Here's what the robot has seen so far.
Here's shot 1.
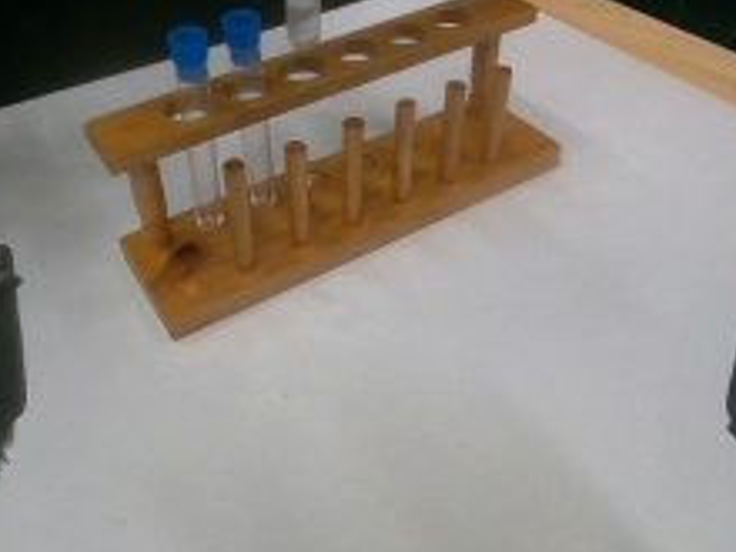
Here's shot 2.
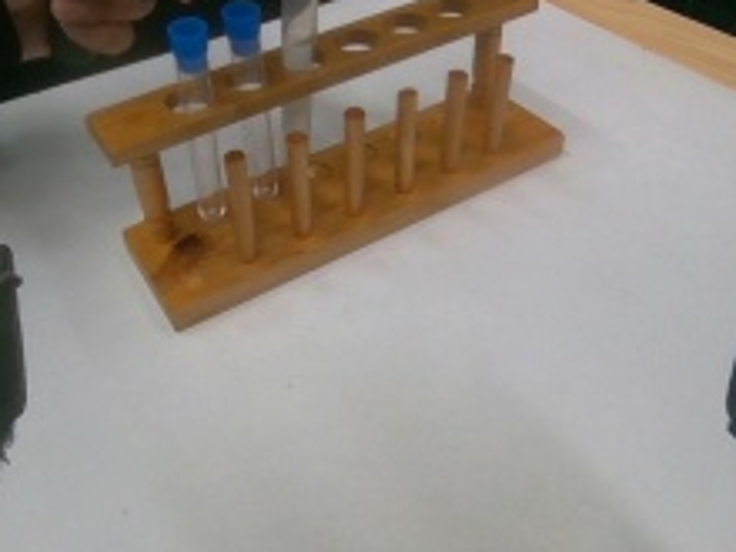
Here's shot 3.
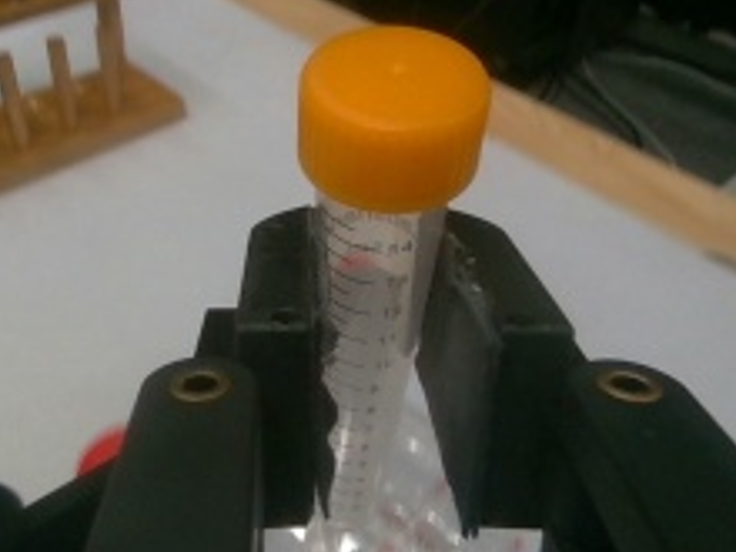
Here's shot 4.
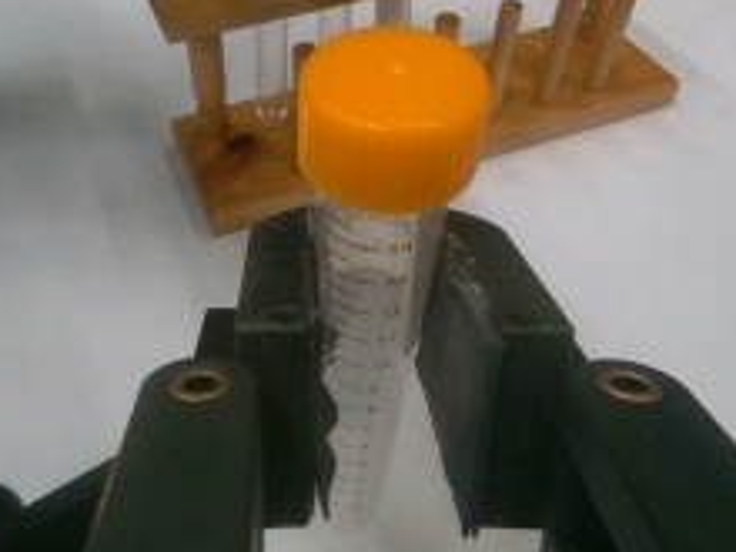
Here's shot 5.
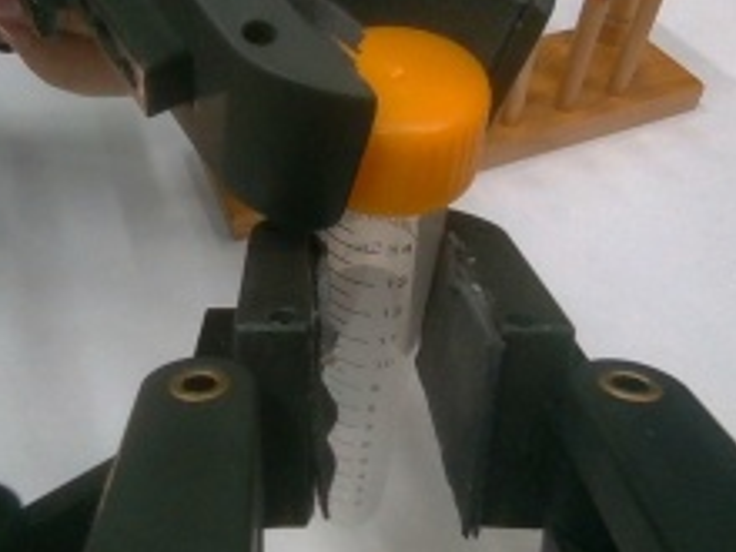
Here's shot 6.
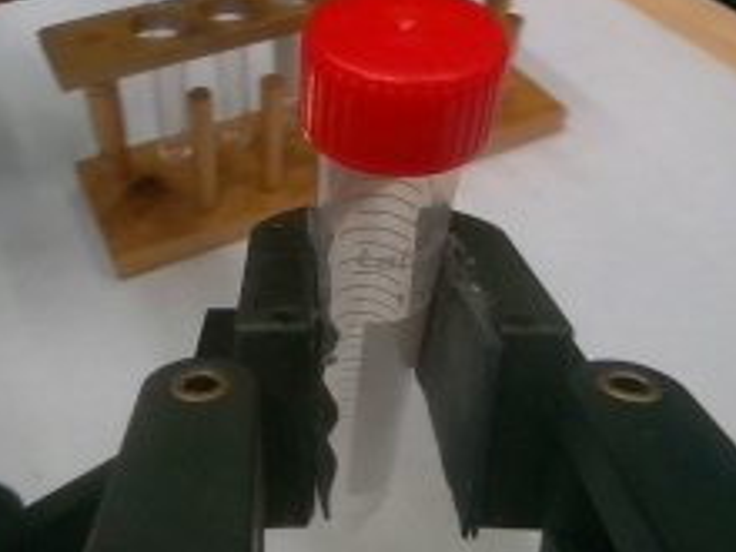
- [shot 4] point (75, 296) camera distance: 0.280 metres
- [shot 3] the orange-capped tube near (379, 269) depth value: 0.077 metres
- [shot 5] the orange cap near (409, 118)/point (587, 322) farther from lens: point (587, 322)
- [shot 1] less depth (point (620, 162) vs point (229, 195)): point (229, 195)
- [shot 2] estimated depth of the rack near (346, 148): 0.338 metres
